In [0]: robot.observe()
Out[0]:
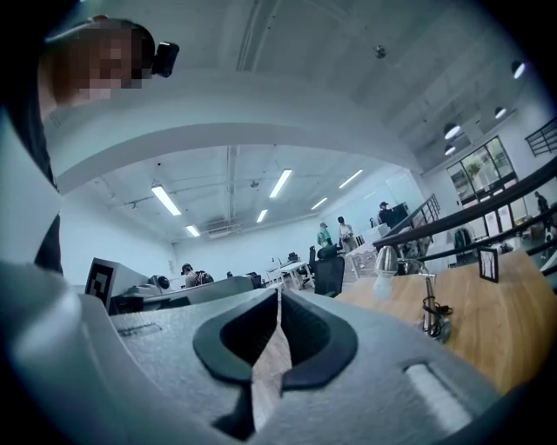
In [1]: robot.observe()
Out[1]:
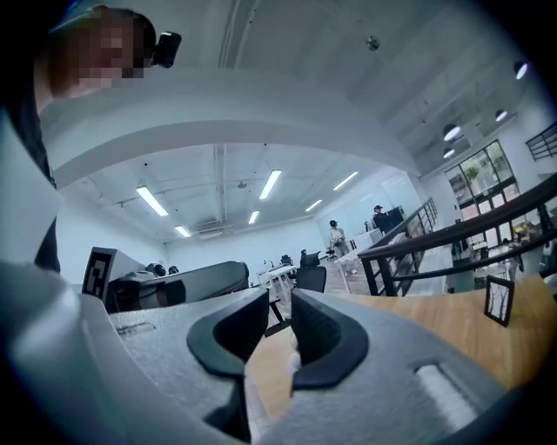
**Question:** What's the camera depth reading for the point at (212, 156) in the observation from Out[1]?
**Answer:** Approximately 2.30 m

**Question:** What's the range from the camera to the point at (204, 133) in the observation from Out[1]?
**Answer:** Approximately 0.73 m

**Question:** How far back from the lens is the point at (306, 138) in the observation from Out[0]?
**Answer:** Approximately 1.10 m

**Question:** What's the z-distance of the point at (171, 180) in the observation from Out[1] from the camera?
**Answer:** Approximately 2.35 m

